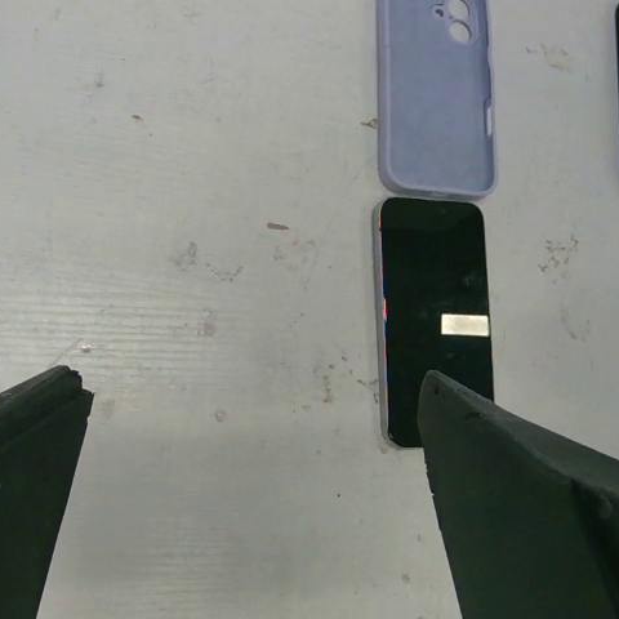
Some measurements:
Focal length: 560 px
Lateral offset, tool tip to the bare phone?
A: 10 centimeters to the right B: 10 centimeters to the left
A
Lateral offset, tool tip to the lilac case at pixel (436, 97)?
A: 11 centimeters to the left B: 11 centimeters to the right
B
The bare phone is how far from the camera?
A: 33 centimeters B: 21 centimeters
A
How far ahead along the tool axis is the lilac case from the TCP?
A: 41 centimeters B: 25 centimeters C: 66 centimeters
B
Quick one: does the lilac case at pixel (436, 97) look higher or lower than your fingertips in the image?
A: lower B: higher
B
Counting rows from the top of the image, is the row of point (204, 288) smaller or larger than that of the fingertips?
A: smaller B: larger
A
